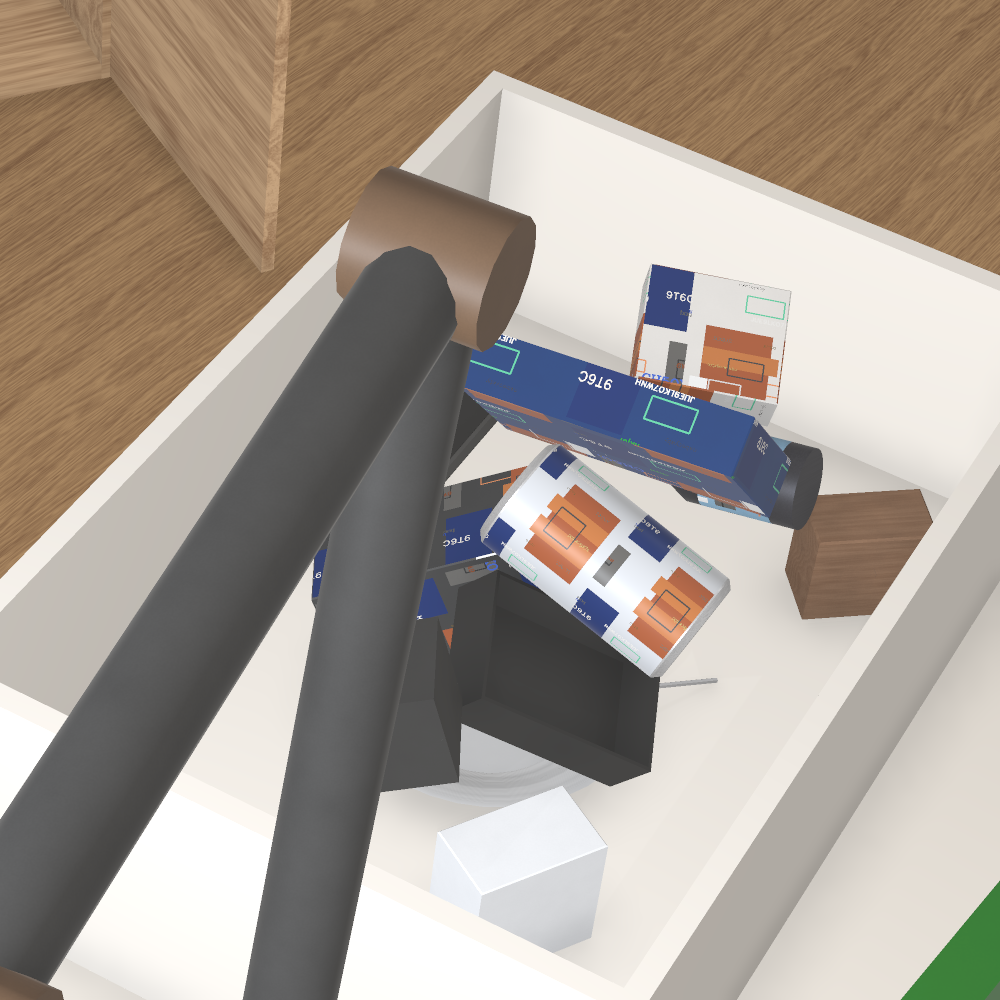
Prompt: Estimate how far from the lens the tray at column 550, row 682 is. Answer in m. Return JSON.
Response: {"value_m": 1.78}

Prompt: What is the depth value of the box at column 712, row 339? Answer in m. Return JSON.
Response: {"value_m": 1.88}

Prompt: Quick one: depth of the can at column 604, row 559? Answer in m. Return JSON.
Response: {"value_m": 1.70}

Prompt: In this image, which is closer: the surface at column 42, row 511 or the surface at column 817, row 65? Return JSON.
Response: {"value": "surface at column 42, row 511"}

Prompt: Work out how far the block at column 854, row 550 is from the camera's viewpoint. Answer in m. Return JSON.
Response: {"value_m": 1.91}

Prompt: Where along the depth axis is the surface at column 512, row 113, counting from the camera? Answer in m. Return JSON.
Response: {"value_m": 2.02}

